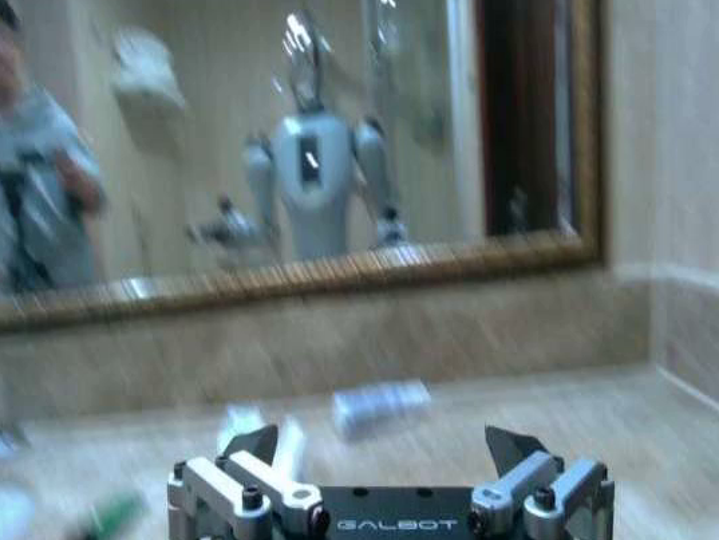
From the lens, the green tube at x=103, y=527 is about 18.3 inches away.
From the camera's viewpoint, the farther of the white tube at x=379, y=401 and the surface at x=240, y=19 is the surface at x=240, y=19.
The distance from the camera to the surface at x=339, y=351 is 28.5 inches.
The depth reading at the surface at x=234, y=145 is 93.5 inches.
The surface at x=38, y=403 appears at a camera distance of 30.5 inches.
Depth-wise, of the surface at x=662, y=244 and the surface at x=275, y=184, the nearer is the surface at x=662, y=244.
